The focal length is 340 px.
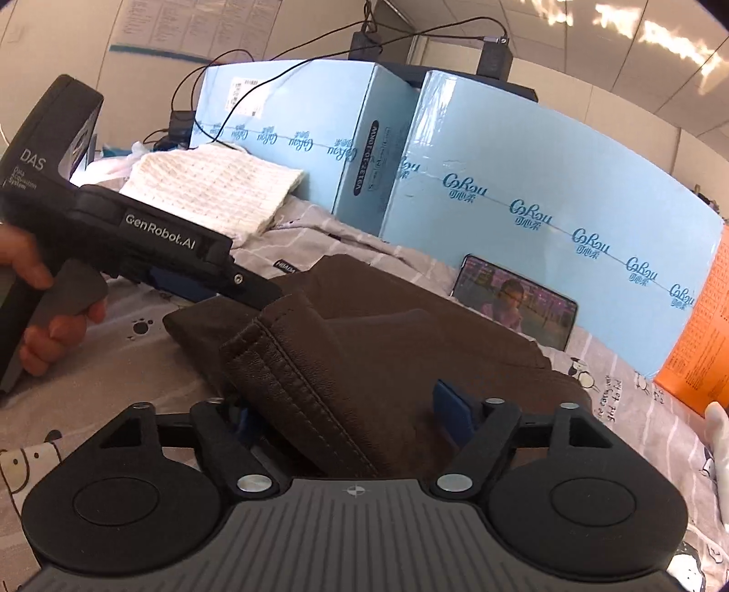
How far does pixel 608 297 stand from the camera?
340 millimetres

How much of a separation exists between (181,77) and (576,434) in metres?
2.361

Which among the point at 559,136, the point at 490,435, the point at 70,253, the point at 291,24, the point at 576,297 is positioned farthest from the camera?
the point at 291,24

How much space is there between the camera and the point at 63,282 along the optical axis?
0.391 feet

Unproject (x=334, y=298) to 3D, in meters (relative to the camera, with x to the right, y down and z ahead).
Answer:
(-0.014, -0.004, 0.254)

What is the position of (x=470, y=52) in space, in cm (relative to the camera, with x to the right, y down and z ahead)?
(141.5, -304.0, 309.9)

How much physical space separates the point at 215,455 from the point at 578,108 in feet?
14.121

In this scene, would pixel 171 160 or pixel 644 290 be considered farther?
pixel 171 160

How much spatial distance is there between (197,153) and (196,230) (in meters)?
0.429

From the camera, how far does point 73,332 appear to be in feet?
0.415

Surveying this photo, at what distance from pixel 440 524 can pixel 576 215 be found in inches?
15.91

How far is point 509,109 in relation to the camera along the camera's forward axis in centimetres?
32.1

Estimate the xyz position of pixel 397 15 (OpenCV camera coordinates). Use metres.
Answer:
(0.482, -3.199, 2.745)

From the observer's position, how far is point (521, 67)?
9.451 feet

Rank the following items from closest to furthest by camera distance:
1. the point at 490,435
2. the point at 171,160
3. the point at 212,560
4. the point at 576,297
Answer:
1. the point at 212,560
2. the point at 490,435
3. the point at 576,297
4. the point at 171,160

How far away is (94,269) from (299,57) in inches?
113.36

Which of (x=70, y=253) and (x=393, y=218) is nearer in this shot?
(x=70, y=253)

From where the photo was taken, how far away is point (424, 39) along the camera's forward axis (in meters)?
3.277

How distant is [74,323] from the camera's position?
0.126 meters

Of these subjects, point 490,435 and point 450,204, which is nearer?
point 490,435

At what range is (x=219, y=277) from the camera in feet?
0.492

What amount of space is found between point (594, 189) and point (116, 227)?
44.3 centimetres

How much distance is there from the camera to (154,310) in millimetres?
206
